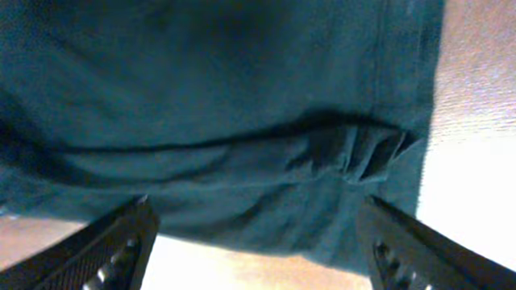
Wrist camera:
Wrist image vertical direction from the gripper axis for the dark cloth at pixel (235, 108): up
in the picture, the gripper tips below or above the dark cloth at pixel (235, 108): below
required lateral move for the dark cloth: left
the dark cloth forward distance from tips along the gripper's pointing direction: 12.5cm
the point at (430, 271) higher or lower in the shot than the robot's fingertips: lower
